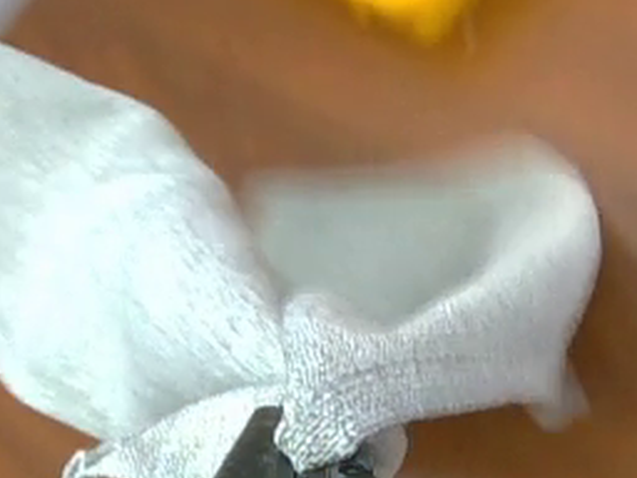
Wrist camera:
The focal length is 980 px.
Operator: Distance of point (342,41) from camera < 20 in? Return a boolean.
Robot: False
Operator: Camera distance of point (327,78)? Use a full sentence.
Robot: The estimated depth of point (327,78) from the camera is 64 cm.
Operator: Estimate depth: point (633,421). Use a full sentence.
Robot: In camera coordinates, point (633,421) has a depth of 47 cm.
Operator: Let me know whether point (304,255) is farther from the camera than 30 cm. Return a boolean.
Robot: True
